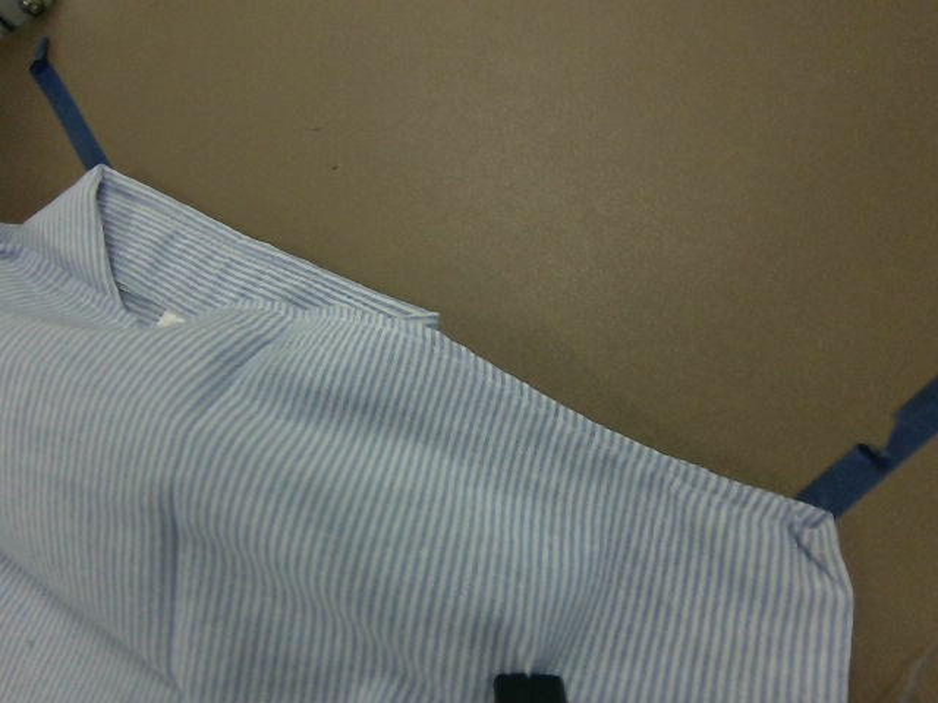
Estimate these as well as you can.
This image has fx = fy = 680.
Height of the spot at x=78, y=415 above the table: 0.04 meters
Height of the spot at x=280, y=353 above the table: 0.02 meters
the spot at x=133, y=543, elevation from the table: 0.03 meters
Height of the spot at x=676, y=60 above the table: 0.00 meters
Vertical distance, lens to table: 0.19 meters
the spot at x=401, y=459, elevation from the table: 0.02 meters
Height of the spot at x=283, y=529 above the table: 0.03 meters
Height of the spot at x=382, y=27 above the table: 0.00 meters
